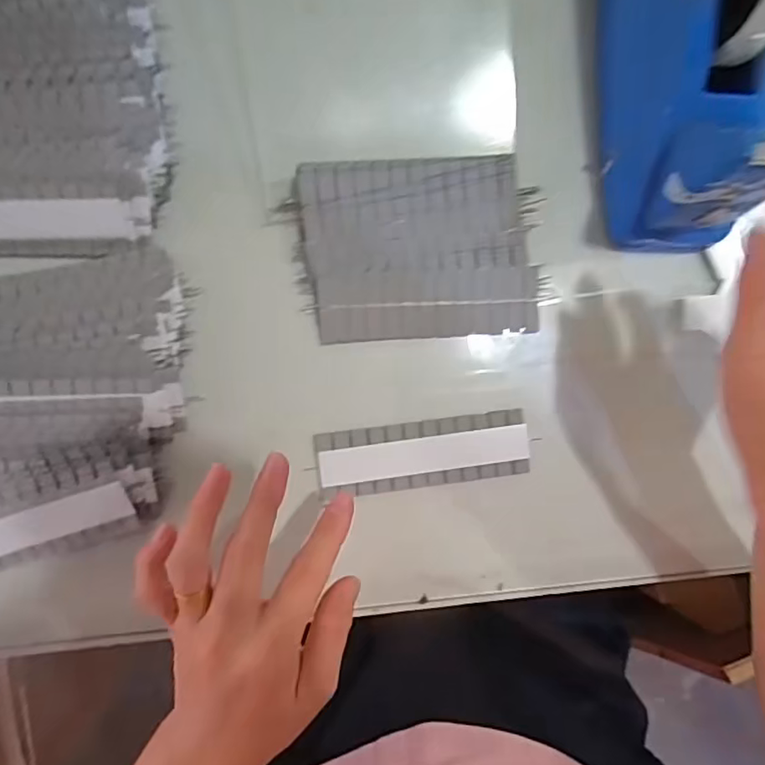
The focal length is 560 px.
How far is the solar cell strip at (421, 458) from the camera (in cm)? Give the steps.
Endpoints: (315, 467), (528, 440)
Real size ≈ 12.8 cm
Size in pixels = √((528 − 315)² + (467 − 440)²) = 215 px
Distance from the camera = focal length × real size ÷ size in pixels = 560 × 12.8 ÷ 215 = 33.3 cm
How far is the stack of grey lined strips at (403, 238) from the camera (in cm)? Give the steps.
Endpoints: (290, 204), (538, 204)
Real size ≈ 14.7 cm
Size in pixels = 538 − 290 = 248 px
Distance from the camera = focal length × real size ÷ size in pixels = 560 × 14.7 ÷ 248 = 33.2 cm
